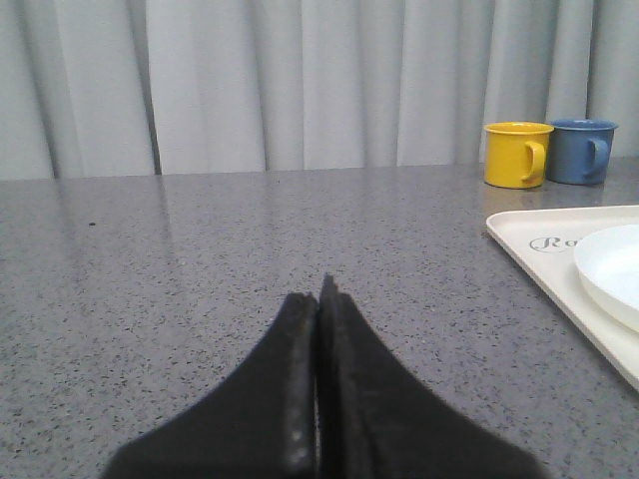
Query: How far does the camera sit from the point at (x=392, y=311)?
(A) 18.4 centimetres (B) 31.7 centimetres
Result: (B)
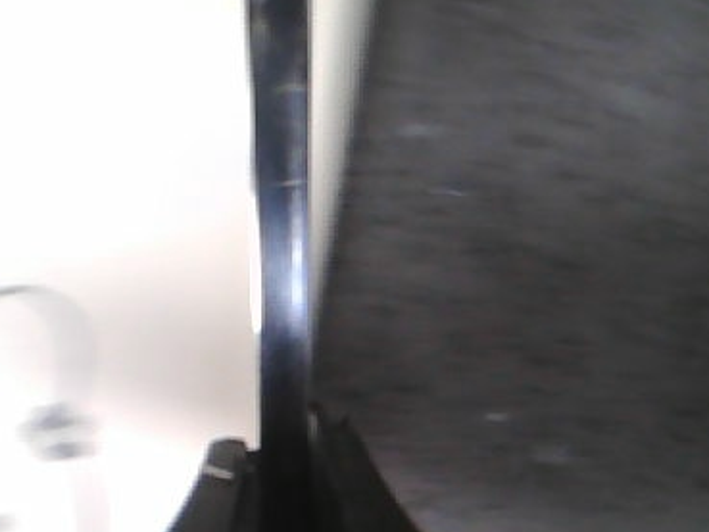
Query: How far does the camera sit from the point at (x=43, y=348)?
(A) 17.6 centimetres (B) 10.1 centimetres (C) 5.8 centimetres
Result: (A)
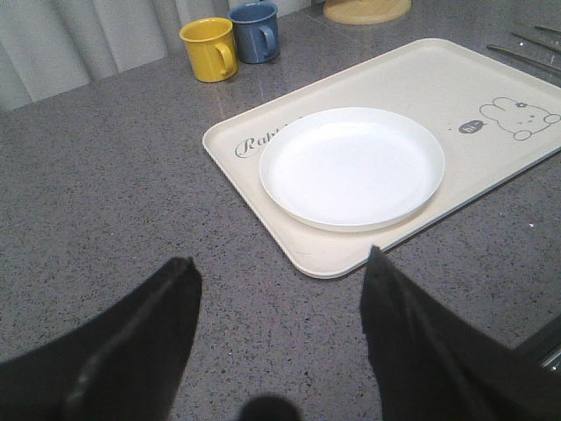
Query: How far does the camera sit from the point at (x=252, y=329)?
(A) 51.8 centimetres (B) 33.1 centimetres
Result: (B)
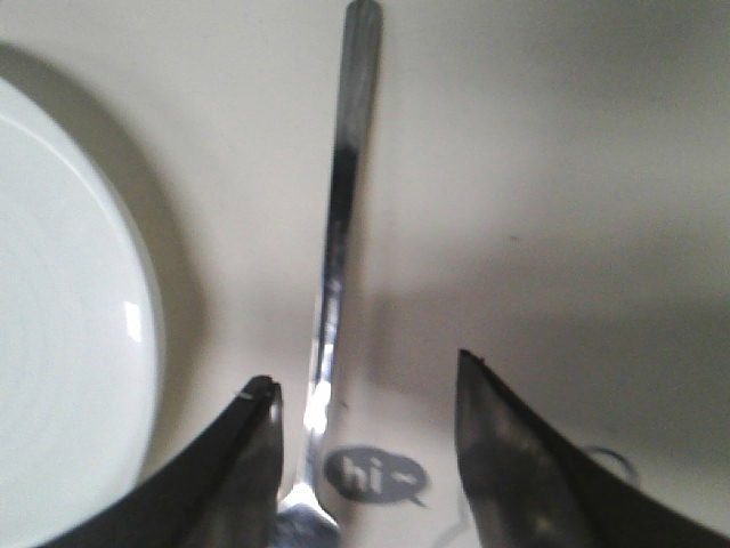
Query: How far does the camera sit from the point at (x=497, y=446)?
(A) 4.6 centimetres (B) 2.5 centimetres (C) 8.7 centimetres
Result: (C)
